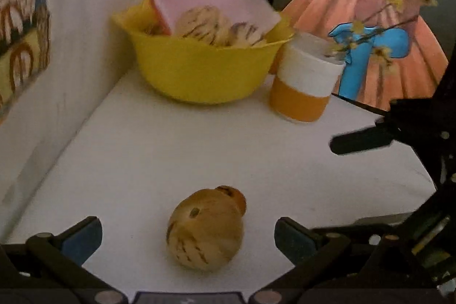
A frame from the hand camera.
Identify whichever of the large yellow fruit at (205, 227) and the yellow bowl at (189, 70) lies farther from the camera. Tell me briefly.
That's the yellow bowl.
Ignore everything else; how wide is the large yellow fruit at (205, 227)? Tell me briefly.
It measures about 44 millimeters.
